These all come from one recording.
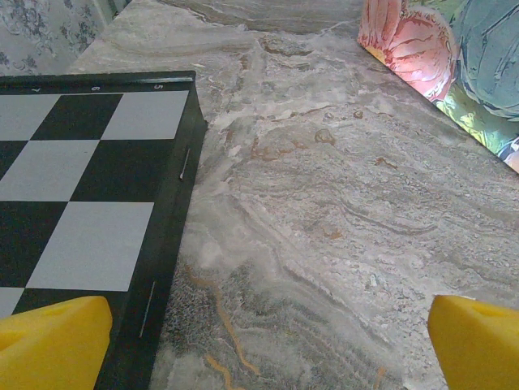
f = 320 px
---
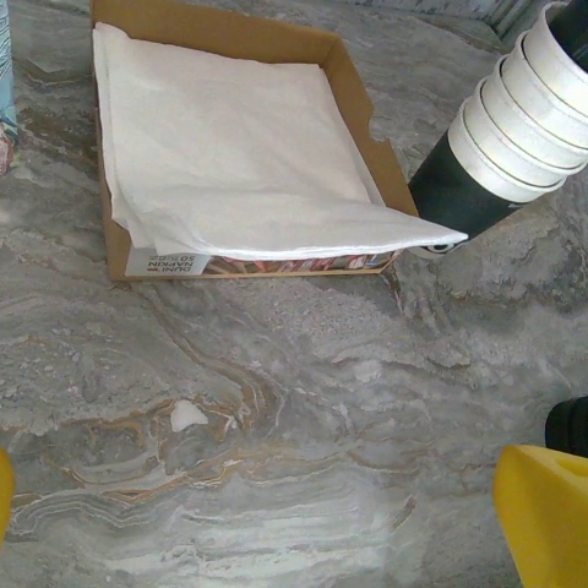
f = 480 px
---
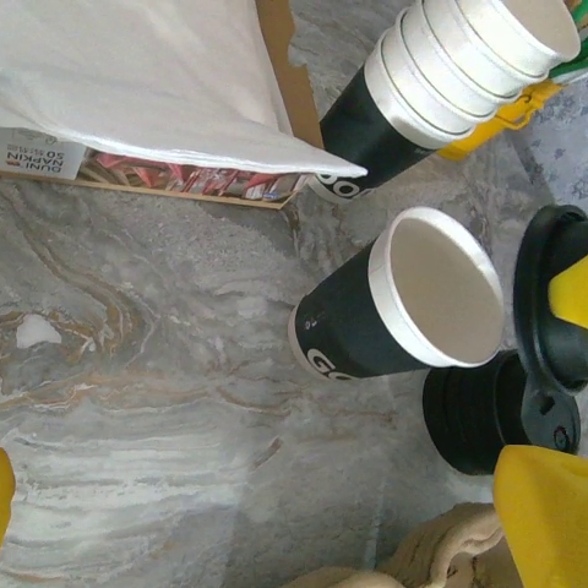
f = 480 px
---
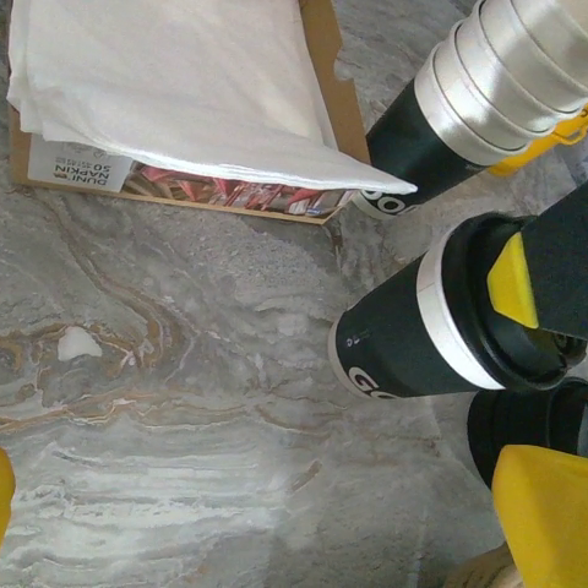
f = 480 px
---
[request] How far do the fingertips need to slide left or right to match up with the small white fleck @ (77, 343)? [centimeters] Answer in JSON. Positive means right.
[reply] {"right_cm": -8.9}
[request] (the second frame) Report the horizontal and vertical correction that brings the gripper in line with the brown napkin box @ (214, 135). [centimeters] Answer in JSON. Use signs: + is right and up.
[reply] {"right_cm": -2.7, "up_cm": 2.6}
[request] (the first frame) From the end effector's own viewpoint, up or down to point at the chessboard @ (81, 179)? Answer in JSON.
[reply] {"estimate": "up"}
